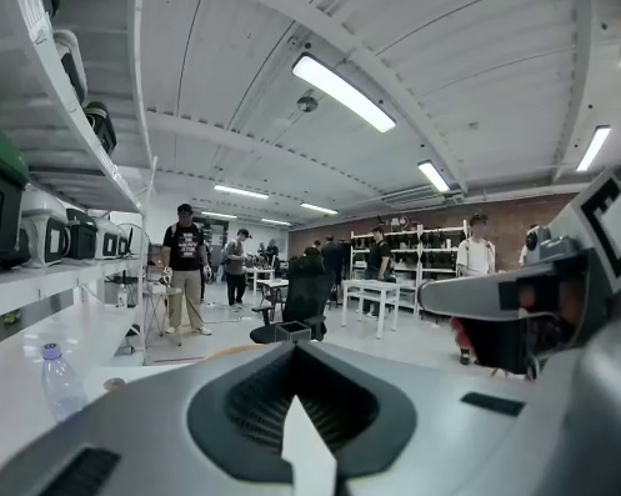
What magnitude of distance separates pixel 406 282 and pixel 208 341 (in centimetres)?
394.3

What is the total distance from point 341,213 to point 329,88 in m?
3.976

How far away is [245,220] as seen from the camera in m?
4.887

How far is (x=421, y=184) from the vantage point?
3672 mm

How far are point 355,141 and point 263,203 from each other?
294.5 centimetres

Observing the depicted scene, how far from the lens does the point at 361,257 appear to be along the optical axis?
4.761 metres

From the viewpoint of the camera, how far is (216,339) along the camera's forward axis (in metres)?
1.997

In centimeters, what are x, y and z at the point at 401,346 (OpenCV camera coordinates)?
(121.7, 128.4, 220.9)

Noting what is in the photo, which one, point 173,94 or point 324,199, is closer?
point 173,94

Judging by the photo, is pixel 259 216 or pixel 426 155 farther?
pixel 259 216

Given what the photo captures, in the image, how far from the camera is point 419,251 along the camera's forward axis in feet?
12.446

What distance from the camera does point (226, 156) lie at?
9.206ft

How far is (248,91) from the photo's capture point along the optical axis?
1.561 m

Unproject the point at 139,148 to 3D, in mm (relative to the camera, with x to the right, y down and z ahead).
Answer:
(-1157, -705, 907)

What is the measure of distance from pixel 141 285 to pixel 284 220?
162.23 inches

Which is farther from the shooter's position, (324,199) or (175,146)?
(324,199)

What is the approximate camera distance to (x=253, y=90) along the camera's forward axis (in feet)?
5.093

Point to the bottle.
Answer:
(59, 380)
